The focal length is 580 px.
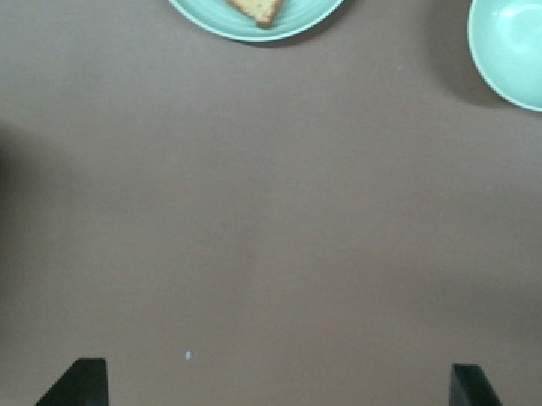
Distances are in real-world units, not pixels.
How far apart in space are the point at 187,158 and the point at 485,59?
0.918 ft

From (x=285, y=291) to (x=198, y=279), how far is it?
0.275 feet

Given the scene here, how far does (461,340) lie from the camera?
537 millimetres

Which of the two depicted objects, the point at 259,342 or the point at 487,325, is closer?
the point at 487,325

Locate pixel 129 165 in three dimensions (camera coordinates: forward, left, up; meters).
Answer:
(0.557, 0.132, 0.036)

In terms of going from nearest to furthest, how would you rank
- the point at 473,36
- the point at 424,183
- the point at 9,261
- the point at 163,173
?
the point at 473,36
the point at 424,183
the point at 163,173
the point at 9,261

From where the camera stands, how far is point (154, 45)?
536 millimetres

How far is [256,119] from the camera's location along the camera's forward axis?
533 mm

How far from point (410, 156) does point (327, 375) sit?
0.224 m

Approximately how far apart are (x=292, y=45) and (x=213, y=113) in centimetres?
9.5

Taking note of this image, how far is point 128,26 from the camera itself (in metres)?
0.537

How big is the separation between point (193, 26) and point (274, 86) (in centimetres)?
9.2

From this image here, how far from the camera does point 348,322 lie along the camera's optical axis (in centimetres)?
55.1

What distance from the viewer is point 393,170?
52.2 cm

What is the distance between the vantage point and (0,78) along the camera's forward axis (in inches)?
22.13

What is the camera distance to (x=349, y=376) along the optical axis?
22.00 inches

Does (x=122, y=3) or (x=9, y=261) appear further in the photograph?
(x=9, y=261)

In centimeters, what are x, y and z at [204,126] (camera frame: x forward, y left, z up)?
(54.1, 6.1, 7.1)

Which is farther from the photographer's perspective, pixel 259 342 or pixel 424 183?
pixel 259 342

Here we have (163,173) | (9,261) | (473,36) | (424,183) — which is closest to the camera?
(473,36)

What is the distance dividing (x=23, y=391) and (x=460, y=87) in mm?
520

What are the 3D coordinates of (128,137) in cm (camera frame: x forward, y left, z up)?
(55.3, 13.3, 6.2)

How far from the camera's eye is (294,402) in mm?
571
